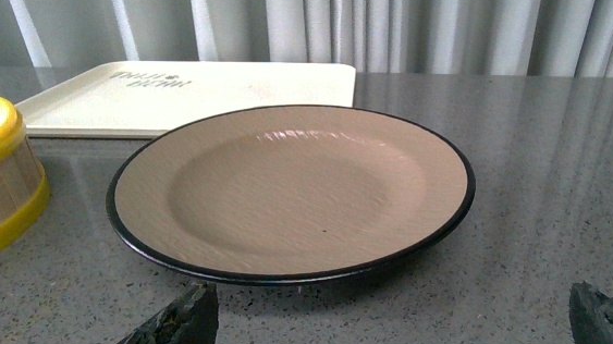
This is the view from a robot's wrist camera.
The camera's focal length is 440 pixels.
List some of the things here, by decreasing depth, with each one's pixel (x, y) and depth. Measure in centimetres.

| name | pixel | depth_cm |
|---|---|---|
| cream rectangular tray | [114, 99] | 55.2 |
| brown plate | [284, 194] | 31.3 |
| yellow and brown jar | [24, 188] | 30.6 |

